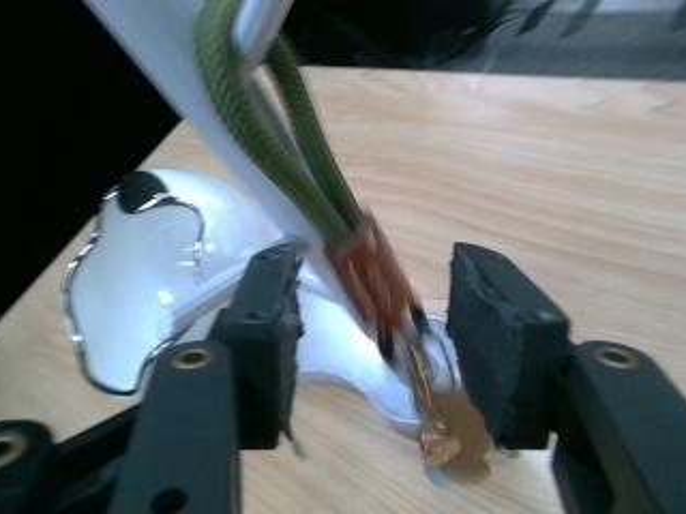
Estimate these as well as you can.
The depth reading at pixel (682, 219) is 235 mm.
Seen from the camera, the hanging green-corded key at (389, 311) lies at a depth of 137 mm.
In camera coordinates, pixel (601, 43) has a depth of 1271 mm.
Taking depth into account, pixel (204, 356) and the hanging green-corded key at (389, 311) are 76 mm apart.
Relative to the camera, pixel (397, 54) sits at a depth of 1522 mm.
